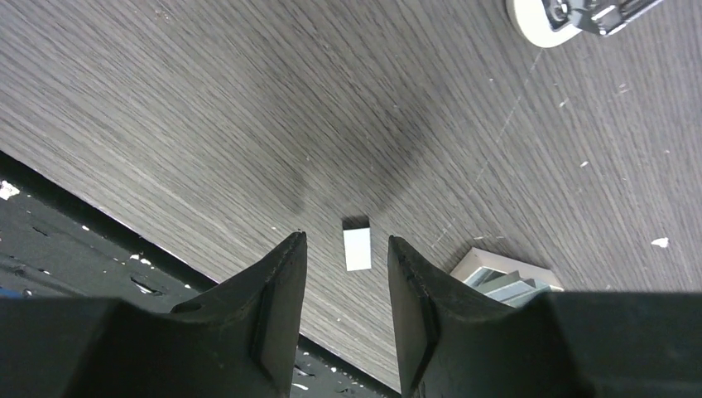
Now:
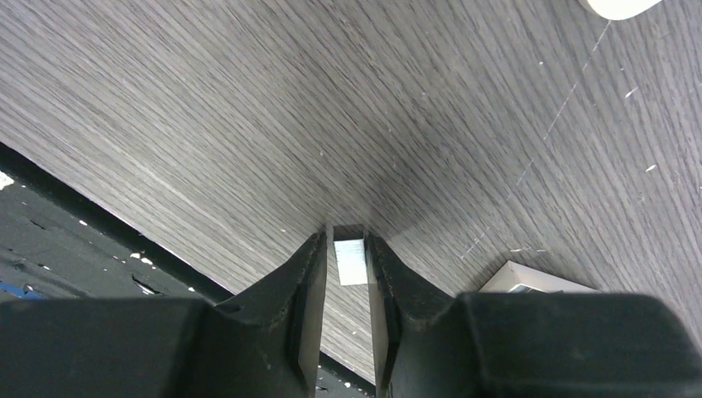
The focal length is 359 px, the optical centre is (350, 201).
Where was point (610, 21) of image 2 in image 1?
[542, 48]
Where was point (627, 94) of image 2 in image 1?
[560, 104]
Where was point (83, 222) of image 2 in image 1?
[85, 227]
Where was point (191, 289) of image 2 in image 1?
[187, 286]
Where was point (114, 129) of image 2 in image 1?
[119, 141]
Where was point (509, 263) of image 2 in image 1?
[473, 249]
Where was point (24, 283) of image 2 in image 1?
[23, 288]
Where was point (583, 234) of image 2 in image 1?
[533, 221]
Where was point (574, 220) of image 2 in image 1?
[525, 209]
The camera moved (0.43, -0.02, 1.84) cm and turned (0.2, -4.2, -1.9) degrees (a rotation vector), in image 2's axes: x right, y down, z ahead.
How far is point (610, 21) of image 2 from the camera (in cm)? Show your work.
Same point in image 1: (542, 48)
Lens distortion: small
Corrected for the turn = (542, 48) rotated by (-0.2, 4.2, 1.9) degrees = (582, 50)
Shift in y = 50 - 21 = 29 px
Pixels from centre = 50 - 201 = -151 px
Depth = (focal length * move down - pixels from centre * move ahead) / shift = (359 * (-0.02) - (-151) * 1.84) / 29 = (-7.18 - (-277.84)) / 29 = 270.66 / 29 = 9.3 cm
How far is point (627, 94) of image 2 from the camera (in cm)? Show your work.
Same point in image 1: (560, 104)
Lens distortion: small
Corrected for the turn = (560, 104) rotated by (-0.2, 4.2, 1.9) degrees = (600, 109)
Shift in x = 600 - 627 = -27 px
Pixels from centre = 600 - 350 = 250 px
Depth = (focal length * move right - pixels from centre * move ahead) / shift = (359 * 0.43 - 250 * 1.84) / (-27) = (154.37 - 460) / (-27) = -305.63 / (-27) = 11.3 cm
